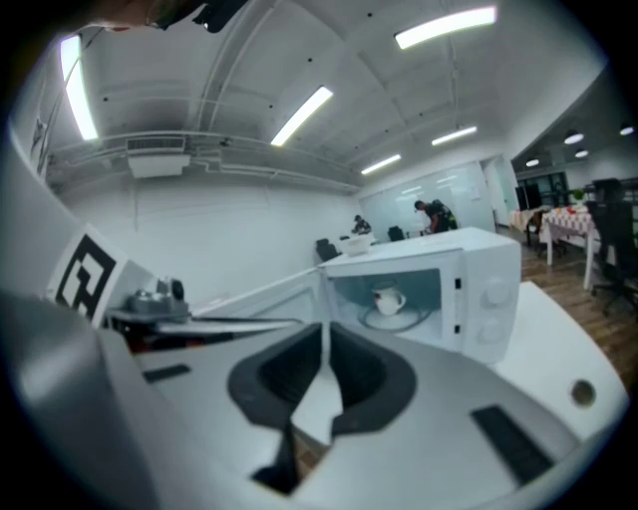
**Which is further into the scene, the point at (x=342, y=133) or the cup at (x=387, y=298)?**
point at (x=342, y=133)

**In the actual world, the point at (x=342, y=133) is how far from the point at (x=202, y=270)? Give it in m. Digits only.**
4.50

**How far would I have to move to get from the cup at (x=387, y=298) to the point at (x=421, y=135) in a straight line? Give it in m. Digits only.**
5.48

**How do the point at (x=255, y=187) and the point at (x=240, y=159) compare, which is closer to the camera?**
point at (x=240, y=159)

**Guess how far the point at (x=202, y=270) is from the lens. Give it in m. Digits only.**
2.26

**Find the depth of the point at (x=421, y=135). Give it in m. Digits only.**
3.39

